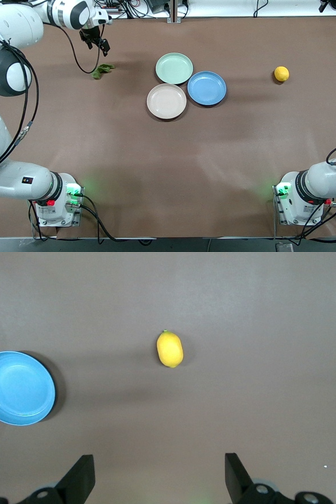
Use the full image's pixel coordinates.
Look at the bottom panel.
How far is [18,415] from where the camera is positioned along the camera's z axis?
0.60 m

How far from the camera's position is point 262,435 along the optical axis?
632mm

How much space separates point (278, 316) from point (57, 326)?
1.835ft

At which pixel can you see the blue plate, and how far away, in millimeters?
(20, 388), 593 millimeters

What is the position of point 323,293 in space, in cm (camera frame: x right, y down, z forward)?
(39.0, -21.2, 53.6)

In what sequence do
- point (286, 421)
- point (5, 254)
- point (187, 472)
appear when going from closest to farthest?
point (5, 254), point (286, 421), point (187, 472)

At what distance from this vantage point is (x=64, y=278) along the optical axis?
536 mm

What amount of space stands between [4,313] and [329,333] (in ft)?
2.71

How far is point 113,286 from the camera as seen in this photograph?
0.54 meters

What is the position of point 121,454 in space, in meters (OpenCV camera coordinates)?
(-0.136, 0.222, 0.650)

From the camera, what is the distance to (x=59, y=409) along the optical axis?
0.62m

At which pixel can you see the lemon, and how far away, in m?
(170, 349), 0.516 m

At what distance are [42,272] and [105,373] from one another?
0.923 feet

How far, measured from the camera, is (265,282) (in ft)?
1.74

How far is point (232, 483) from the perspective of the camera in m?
0.13

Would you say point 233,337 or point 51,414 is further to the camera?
point 51,414

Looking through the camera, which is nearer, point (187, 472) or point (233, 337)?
point (233, 337)

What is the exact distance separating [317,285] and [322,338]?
5.27 inches

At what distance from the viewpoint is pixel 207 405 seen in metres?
0.61
